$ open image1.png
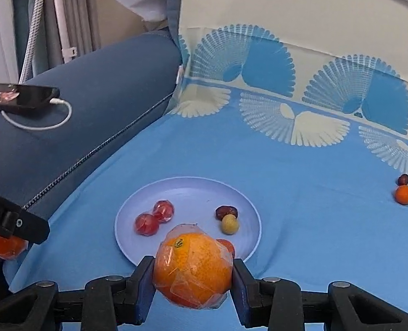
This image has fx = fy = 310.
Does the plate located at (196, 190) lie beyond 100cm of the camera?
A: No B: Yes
A
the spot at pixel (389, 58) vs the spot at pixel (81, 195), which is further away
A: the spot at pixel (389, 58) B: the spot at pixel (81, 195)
A
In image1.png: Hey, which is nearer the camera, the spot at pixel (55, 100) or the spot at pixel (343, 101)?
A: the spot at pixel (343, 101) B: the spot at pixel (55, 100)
B
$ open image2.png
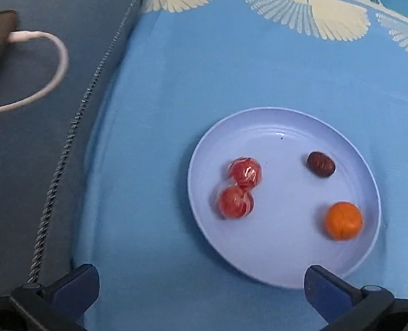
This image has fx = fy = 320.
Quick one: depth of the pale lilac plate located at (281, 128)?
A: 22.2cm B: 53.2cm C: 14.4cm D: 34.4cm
D
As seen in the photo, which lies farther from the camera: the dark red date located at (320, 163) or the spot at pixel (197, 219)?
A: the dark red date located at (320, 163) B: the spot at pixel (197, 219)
A
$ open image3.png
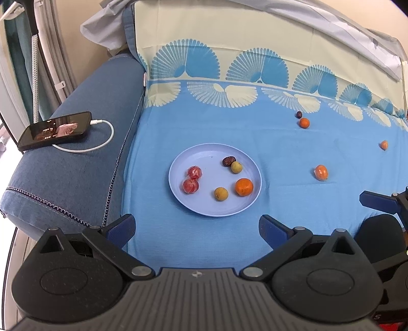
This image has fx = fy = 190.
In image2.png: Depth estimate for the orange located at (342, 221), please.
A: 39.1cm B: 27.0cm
B
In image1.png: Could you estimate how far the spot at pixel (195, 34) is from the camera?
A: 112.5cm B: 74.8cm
B
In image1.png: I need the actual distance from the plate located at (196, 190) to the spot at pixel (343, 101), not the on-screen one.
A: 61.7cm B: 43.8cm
B
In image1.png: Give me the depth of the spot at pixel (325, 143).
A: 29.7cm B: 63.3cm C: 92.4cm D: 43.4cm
B
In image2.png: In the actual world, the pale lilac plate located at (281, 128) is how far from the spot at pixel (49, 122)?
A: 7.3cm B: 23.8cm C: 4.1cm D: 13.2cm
B
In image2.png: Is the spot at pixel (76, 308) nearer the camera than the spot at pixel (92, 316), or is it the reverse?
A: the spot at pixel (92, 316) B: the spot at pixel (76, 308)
B
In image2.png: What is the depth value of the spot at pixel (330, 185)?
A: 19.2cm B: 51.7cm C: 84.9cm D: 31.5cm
D
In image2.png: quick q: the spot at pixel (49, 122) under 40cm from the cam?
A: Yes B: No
A
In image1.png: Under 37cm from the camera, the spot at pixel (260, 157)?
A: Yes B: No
B
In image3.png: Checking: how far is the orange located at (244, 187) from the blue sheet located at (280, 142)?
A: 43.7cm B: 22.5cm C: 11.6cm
B
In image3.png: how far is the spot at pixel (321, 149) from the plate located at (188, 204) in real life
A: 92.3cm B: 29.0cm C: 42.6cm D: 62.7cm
C
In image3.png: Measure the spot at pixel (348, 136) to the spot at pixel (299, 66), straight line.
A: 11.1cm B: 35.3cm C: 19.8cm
B
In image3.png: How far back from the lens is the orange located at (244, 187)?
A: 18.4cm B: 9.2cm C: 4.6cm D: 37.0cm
D
